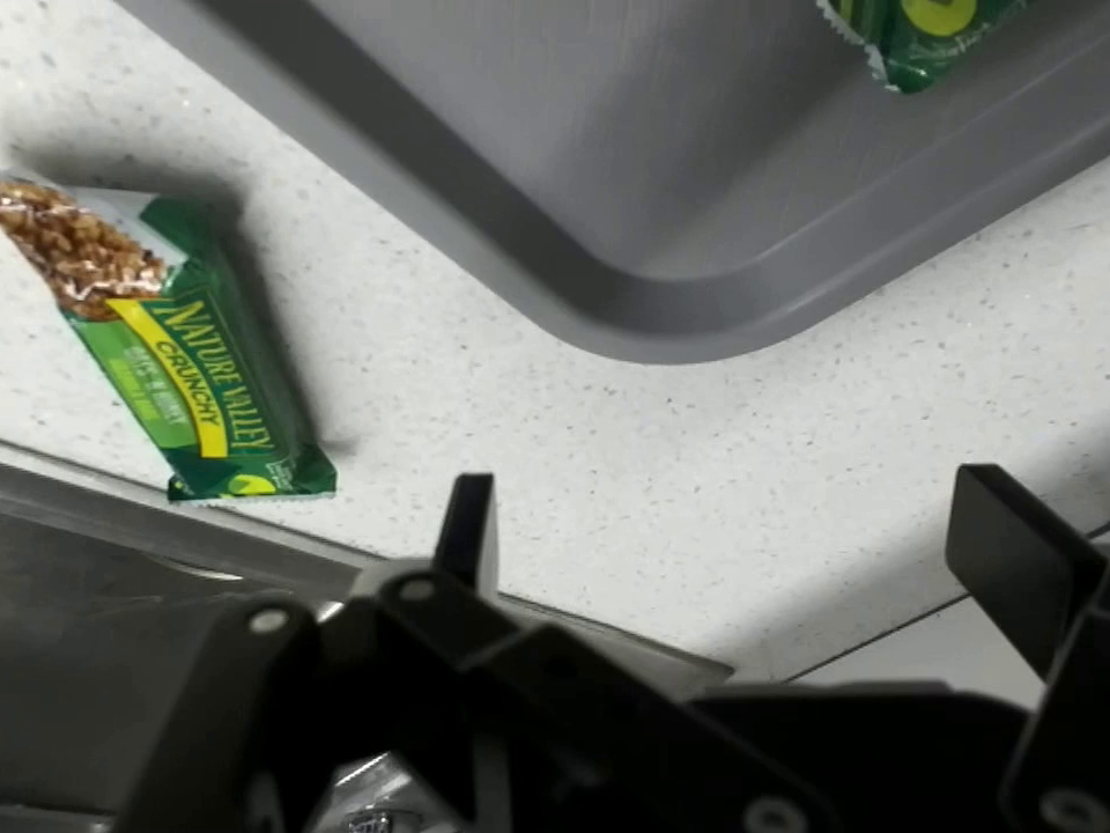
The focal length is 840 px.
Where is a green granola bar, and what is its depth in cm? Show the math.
Position in the image: (204, 366)
Edges: (94, 360), (233, 263)
Size in pixels = sqrt((233 - 94)^2 + (360 - 263)^2) = 169 px
Physical size: about 4.6 cm
Distance = focal length * physical size / size in pixels = 840 * 4.6 / 169 = 22.9 cm
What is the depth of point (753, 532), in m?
0.36
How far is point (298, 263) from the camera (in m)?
0.23
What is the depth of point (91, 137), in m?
0.20
